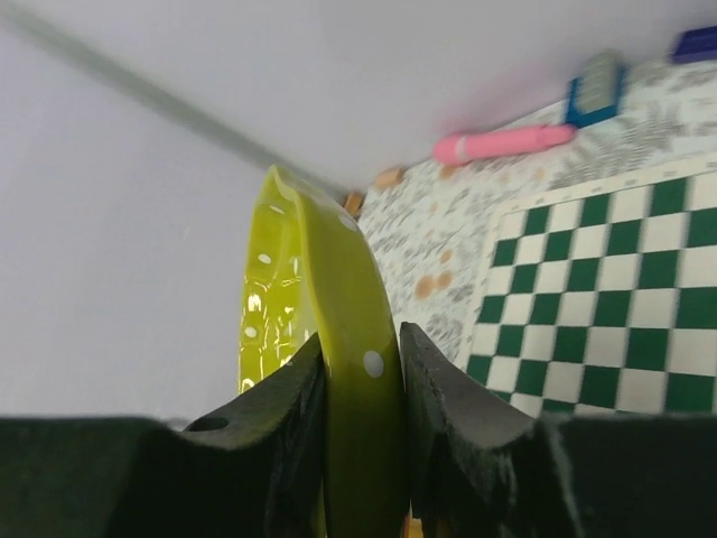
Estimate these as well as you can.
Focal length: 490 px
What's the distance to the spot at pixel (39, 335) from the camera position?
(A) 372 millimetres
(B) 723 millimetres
B
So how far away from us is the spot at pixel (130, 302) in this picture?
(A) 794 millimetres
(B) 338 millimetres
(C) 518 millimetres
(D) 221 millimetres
A
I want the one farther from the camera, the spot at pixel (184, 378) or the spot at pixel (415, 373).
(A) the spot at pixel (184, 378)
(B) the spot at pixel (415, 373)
A
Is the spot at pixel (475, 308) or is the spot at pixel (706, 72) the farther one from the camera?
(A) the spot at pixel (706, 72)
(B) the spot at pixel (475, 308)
B
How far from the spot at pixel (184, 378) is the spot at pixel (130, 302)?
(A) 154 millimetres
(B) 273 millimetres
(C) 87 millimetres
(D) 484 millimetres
A
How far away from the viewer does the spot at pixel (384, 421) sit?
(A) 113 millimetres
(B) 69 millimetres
A
